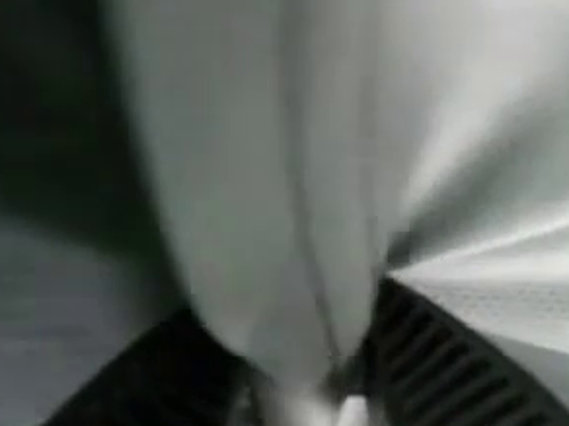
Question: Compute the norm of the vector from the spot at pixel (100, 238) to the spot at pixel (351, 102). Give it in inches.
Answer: Approximately 1.8 in.

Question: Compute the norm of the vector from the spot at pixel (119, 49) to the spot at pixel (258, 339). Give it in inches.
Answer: Approximately 1.6 in.

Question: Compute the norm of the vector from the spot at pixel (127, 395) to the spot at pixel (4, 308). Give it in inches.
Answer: Approximately 2.5 in.

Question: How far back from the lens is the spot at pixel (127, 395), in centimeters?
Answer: Approximately 10.1 cm.

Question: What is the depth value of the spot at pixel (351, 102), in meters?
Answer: Approximately 0.115 m.

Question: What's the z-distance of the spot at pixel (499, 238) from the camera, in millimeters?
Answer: Approximately 130 mm.

